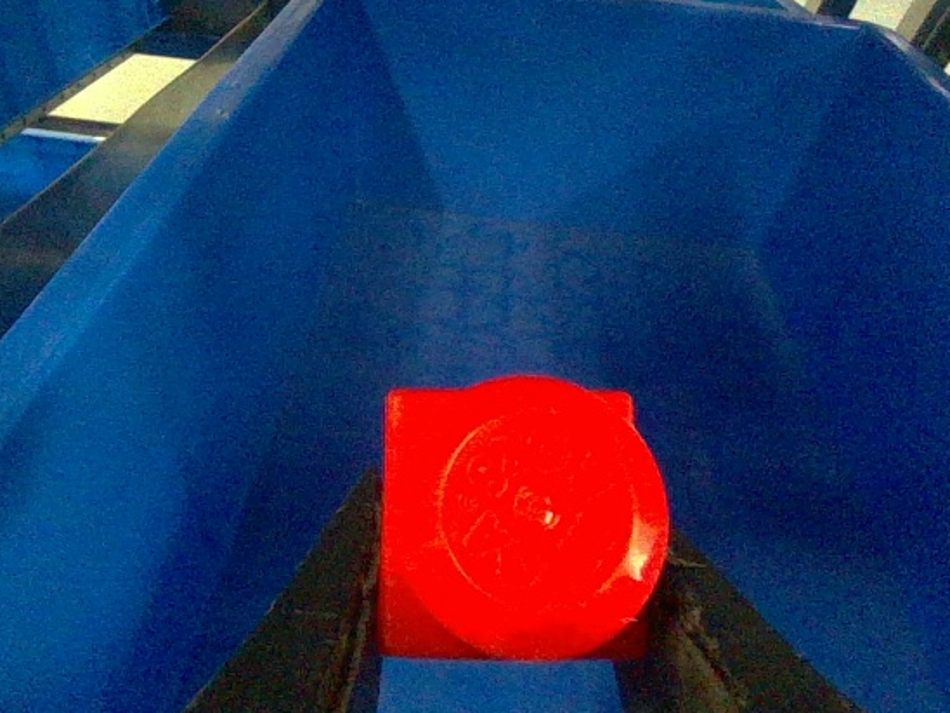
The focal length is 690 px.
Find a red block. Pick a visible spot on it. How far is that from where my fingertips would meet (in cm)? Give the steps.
Where the fingertips would meet: at (490, 490), depth: about 10.1 cm
Red block: at (522, 517), depth: about 7.3 cm
Ahead = object depth - fingertip depth = 7.3 - 10.1 = -2.8 cm
Right of the fingertips: about 0.1 cm
Down from the fingertips: about -0.3 cm
Total distance = sqrt(ahead^2 + right^2 + down^2) = sqrt((-2.8)^2 + 0.1^2 + (-0.3)^2) = 2.8 cm
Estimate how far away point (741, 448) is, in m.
0.385
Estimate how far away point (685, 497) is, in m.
0.357
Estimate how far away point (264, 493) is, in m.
0.336
